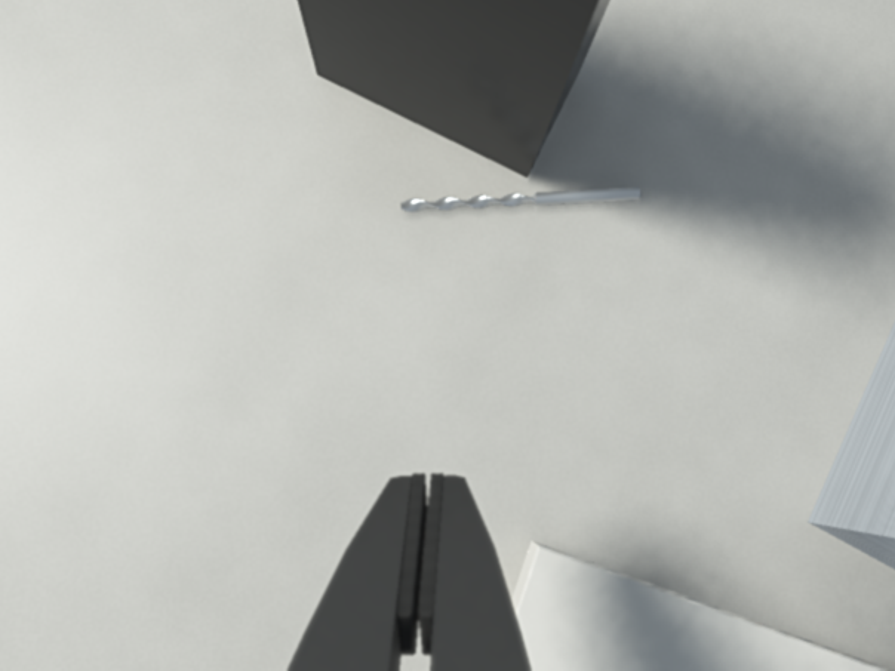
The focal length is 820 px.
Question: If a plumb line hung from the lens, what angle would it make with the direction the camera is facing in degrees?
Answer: approximately 8 degrees

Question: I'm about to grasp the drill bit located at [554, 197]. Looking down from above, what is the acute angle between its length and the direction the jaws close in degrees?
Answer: approximately 5 degrees

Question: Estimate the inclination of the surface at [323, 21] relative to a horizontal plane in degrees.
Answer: approximately 90 degrees

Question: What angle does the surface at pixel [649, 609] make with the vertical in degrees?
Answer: approximately 90 degrees

